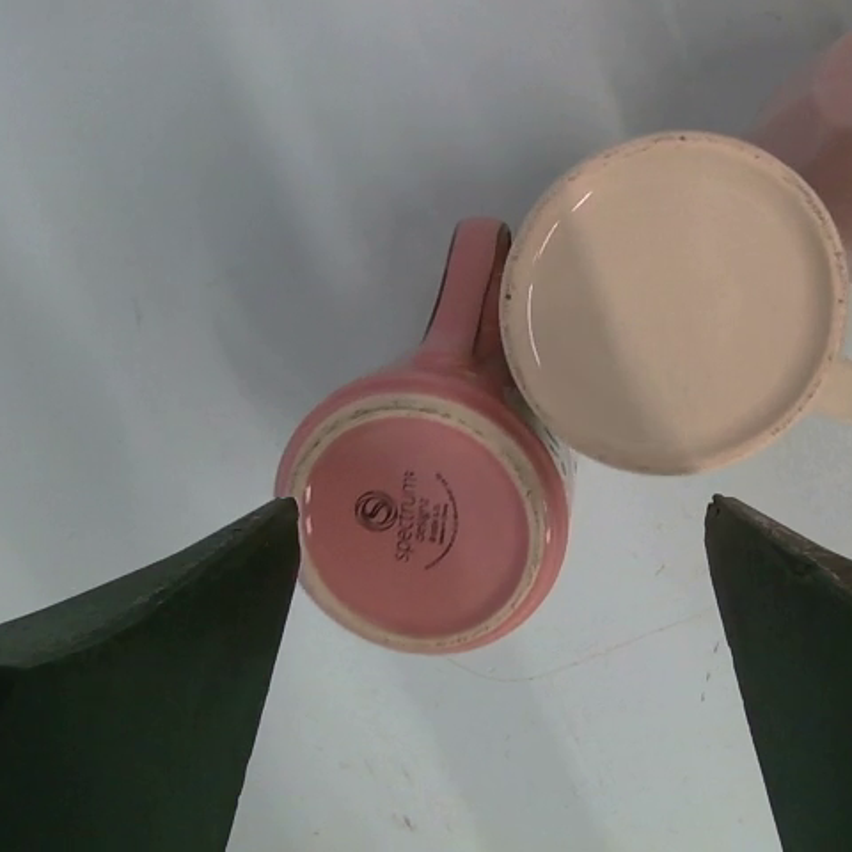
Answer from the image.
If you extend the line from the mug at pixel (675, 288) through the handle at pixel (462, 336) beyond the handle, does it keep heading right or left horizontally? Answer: left
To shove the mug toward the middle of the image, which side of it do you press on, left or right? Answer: right
